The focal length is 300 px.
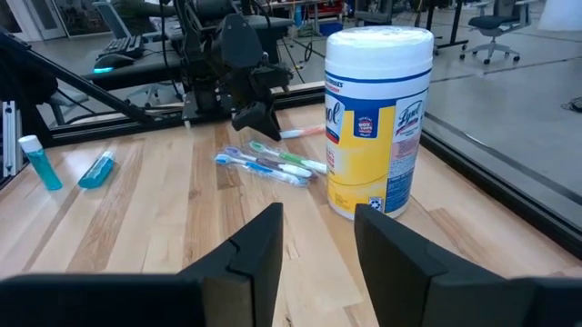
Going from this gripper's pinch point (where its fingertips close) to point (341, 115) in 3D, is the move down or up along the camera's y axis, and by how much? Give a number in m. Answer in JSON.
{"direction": "up", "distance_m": 0.070}

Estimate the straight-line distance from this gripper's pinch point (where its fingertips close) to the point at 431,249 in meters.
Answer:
0.04

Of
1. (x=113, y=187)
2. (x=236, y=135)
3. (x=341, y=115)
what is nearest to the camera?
(x=341, y=115)

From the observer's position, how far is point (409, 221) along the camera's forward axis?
0.37 metres

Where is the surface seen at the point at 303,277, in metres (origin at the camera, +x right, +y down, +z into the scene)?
(0.013, 0.118, 0.309)

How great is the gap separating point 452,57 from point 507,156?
2.85m

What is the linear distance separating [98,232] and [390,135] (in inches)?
15.31

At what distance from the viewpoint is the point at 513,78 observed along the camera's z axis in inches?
132.59

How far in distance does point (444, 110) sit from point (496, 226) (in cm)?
279.6

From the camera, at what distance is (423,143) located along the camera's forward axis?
20.50 inches

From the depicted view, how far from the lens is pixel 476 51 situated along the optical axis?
427.9 cm

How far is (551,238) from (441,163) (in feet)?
0.58

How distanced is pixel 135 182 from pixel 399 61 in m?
0.44

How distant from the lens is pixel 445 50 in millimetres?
4670

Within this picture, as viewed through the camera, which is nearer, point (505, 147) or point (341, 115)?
point (341, 115)

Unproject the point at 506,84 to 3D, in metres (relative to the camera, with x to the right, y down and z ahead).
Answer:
(2.364, -0.879, 3.222)

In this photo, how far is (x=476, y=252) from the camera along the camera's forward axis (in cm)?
31.8

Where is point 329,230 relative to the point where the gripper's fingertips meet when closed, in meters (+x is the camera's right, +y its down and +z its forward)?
(0.037, 0.062, 0.255)

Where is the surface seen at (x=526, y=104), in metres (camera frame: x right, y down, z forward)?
(2.222, -0.575, 2.770)

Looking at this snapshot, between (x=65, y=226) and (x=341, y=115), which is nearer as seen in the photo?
(x=341, y=115)

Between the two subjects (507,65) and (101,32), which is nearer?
(507,65)

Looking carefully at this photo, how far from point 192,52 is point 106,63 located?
57.6 centimetres

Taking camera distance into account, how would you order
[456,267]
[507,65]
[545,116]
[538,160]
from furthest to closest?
[507,65]
[545,116]
[538,160]
[456,267]

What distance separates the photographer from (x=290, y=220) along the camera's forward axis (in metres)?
0.39

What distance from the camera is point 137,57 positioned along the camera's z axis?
108.4 centimetres

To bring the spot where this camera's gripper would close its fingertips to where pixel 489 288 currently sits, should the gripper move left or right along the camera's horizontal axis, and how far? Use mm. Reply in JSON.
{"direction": "right", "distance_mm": 19}

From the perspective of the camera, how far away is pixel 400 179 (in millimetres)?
337
